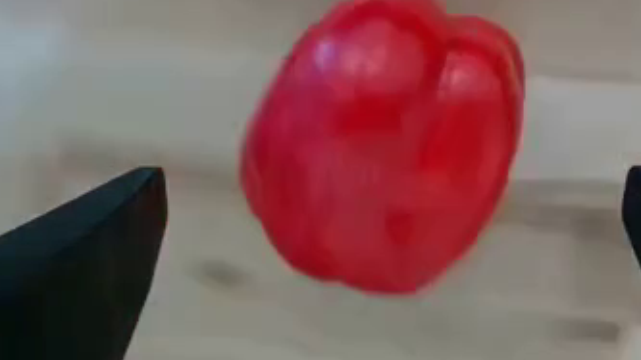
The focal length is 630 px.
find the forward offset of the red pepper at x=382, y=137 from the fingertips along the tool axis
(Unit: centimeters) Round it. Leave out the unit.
5
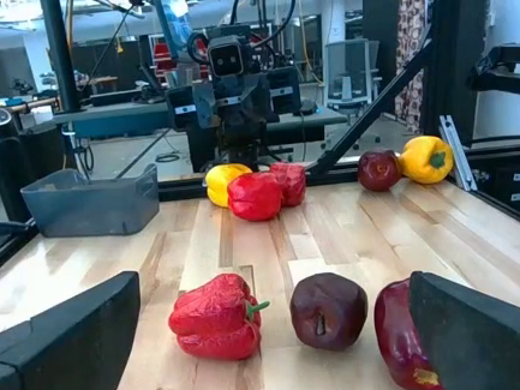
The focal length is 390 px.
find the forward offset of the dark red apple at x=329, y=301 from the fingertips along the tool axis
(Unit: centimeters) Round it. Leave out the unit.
17
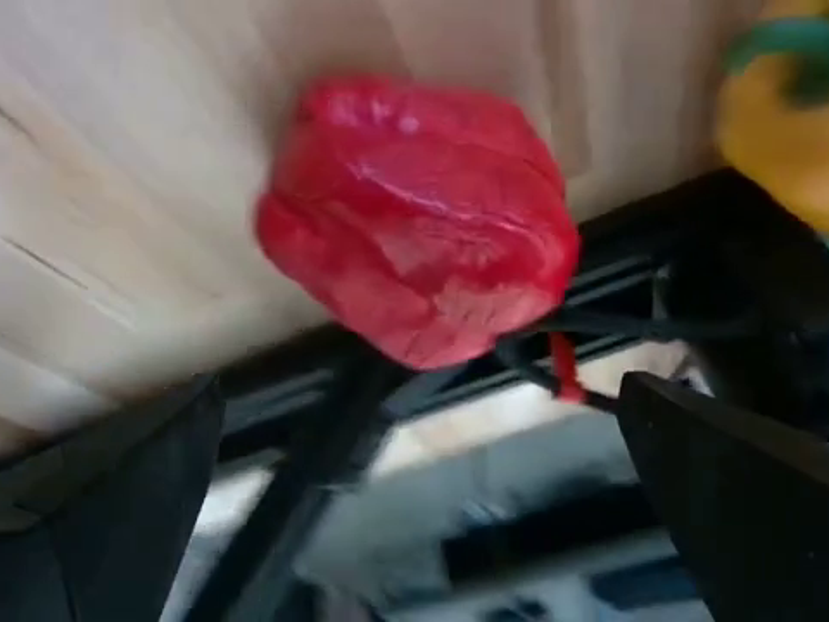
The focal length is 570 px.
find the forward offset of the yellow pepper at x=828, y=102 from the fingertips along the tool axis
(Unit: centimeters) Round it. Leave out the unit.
6
